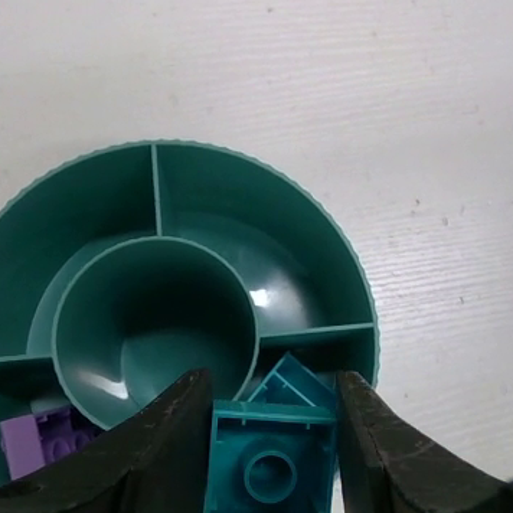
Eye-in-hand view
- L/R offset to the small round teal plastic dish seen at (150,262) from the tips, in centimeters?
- Left by 4 cm.
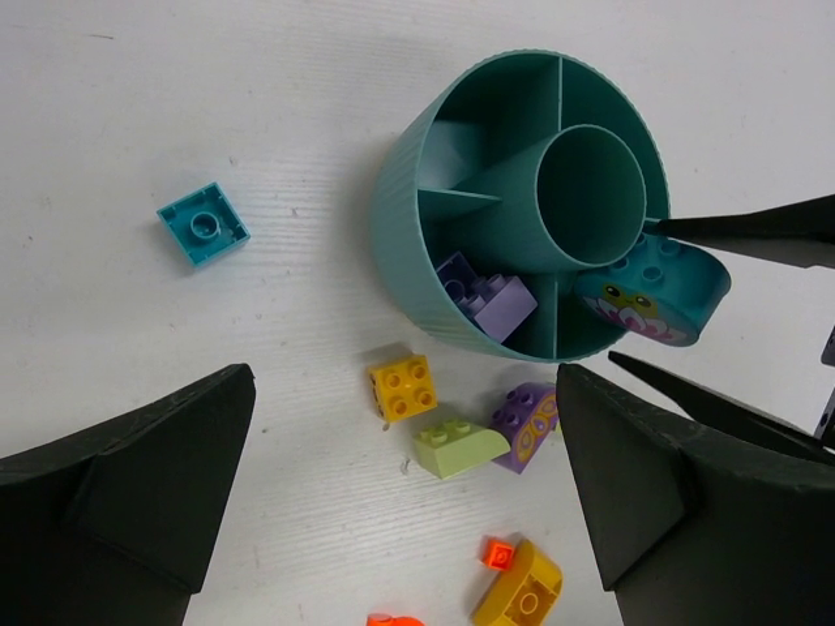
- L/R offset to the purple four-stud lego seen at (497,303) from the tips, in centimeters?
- Right by 4 cm.
